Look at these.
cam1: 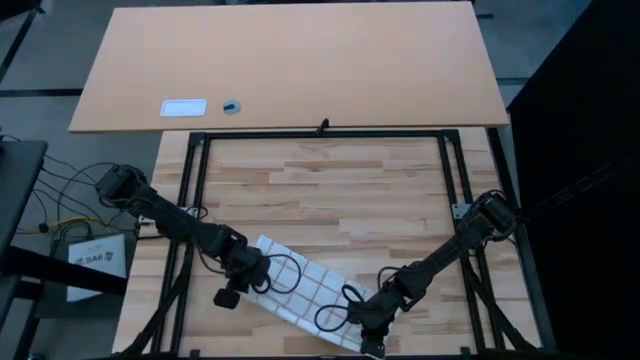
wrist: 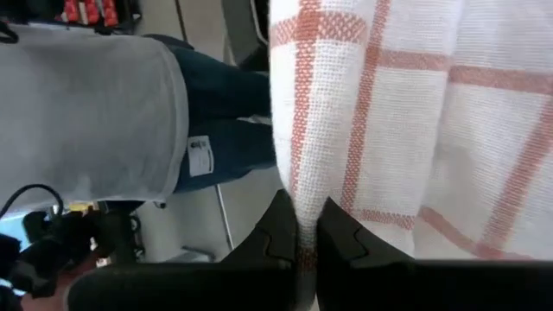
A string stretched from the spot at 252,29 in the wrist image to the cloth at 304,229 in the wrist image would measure 0.3 feet.
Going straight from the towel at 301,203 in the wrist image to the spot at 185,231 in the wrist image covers 7.7 feet.
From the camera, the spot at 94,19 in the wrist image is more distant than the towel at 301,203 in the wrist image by 6.2 feet.
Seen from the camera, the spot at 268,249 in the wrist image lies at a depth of 0.2 feet.
